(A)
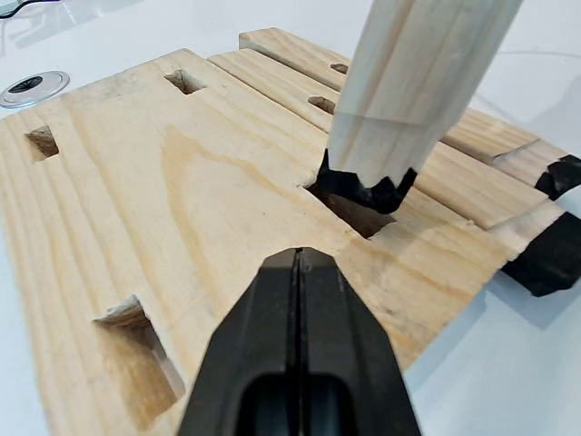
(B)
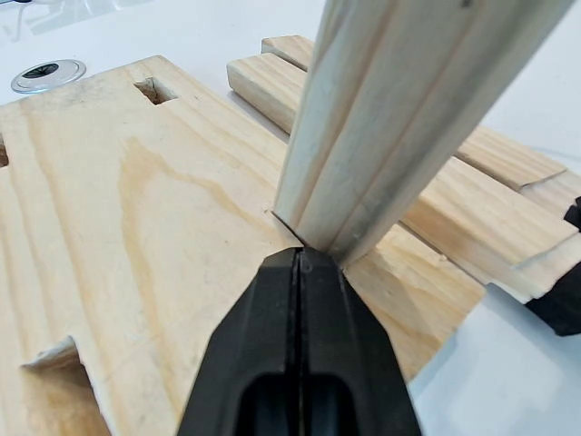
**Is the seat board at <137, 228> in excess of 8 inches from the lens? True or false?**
false

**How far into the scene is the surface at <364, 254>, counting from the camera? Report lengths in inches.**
roughly 3.9 inches

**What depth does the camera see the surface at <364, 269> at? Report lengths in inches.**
roughly 3.9 inches

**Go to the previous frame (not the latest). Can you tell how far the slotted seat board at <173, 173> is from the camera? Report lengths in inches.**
roughly 4.9 inches

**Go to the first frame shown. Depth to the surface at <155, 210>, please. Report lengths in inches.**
roughly 4.4 inches

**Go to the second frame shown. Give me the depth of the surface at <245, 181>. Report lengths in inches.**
roughly 4.7 inches

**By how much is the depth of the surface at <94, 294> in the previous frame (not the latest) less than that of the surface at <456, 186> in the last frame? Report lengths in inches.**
1.3 inches

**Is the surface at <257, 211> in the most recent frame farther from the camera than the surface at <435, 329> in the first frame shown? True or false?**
true

